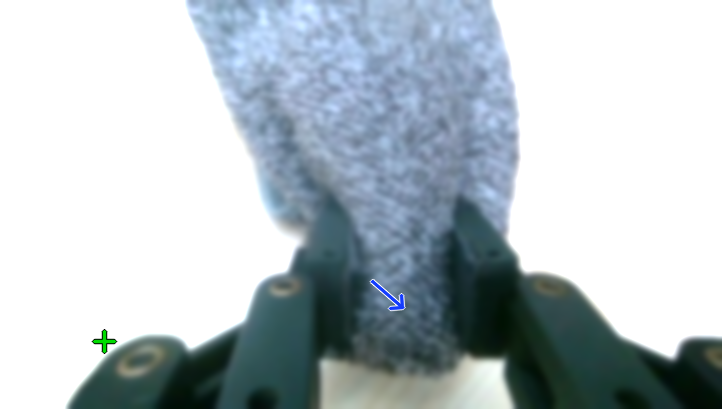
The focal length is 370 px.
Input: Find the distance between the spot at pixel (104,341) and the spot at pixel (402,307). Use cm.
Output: Around 9.8 cm
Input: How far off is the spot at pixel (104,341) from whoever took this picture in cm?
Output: Around 11.2 cm
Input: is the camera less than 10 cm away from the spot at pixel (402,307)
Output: Yep
